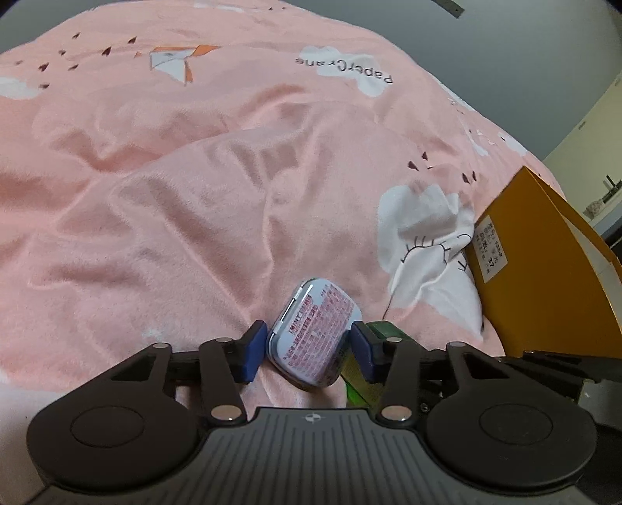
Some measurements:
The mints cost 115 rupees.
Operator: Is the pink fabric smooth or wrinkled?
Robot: The pink fabric is wrinkled.
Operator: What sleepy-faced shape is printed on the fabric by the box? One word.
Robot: Cloud
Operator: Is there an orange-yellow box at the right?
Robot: Yes, there is.
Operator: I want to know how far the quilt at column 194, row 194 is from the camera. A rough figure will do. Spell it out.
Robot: one hundred forty-six millimetres
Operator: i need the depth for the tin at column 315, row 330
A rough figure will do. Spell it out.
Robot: one hundred forty-one millimetres
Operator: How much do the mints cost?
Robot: 115 rupees
